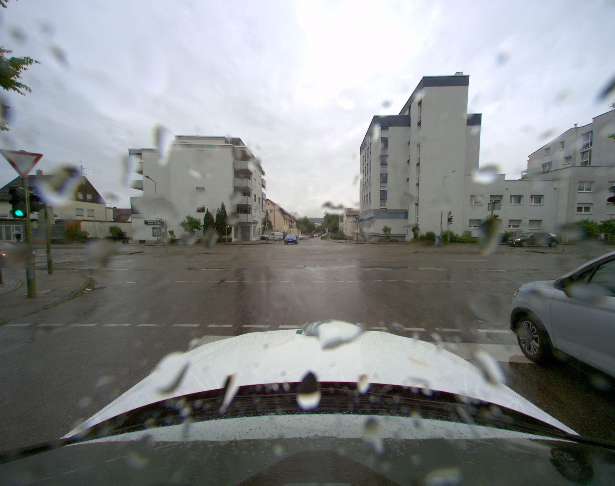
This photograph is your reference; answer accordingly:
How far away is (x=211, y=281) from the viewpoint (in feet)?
30.2

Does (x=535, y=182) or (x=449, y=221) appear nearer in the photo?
(x=449, y=221)

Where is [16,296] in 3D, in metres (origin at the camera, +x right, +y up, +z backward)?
(-8.75, -1.61, -6.83)

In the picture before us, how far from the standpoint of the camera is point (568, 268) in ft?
8.44

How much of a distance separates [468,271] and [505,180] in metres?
28.8

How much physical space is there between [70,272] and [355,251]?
1861cm

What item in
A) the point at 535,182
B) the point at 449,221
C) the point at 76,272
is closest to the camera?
the point at 76,272

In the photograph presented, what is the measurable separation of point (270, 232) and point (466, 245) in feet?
110

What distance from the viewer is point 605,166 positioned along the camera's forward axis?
2932 centimetres

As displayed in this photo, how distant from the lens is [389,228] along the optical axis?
32.8 metres

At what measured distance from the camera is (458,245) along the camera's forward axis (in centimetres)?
2511

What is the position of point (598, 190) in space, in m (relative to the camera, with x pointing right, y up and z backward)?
(36.76, 6.42, -29.49)

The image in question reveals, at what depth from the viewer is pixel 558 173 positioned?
3105 cm

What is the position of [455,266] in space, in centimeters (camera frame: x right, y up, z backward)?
(800, -139, -1283)

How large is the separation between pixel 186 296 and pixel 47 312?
2897 millimetres

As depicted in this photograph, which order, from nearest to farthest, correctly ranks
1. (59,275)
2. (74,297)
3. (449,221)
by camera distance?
(74,297) < (59,275) < (449,221)

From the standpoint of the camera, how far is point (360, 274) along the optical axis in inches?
403

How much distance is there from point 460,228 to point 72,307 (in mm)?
36756

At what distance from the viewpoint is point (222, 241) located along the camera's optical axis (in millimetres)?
33357

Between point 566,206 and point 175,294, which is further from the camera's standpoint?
point 566,206

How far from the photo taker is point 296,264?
13945mm

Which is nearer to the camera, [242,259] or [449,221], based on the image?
[242,259]

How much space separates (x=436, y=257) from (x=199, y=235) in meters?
32.6
